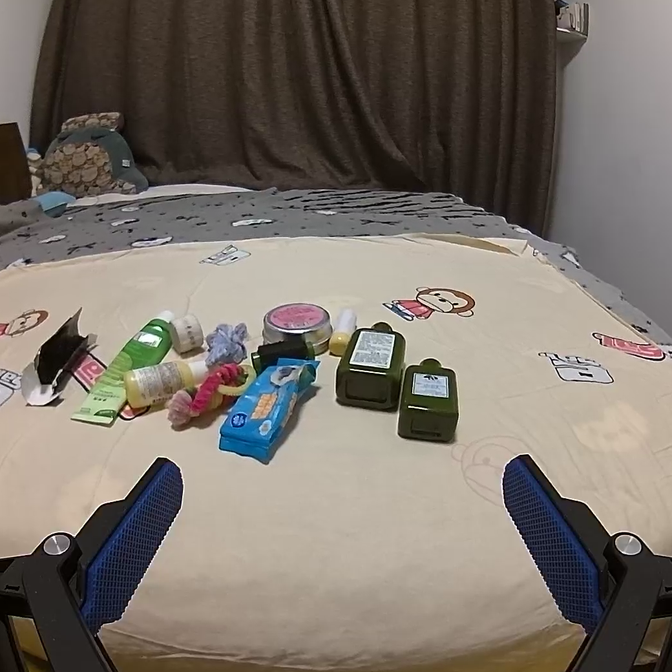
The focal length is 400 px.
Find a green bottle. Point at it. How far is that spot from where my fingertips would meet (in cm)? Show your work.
Where the fingertips would meet: at (342, 462), depth: about 12.9 cm
Green bottle: at (370, 368), depth: about 29.3 cm
Ahead = object depth - fingertip depth = 29.3 - 12.9 = 16.4 cm
Right of the fingertips: about 2.2 cm
Down from the fingertips: about -2.5 cm
Total distance = sqrt(ahead^2 + right^2 + down^2) = sqrt(16.4^2 + 2.2^2 + (-2.5)^2) = 16.7 cm
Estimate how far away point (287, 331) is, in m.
0.362
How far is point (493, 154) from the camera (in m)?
1.555
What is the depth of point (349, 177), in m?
1.558
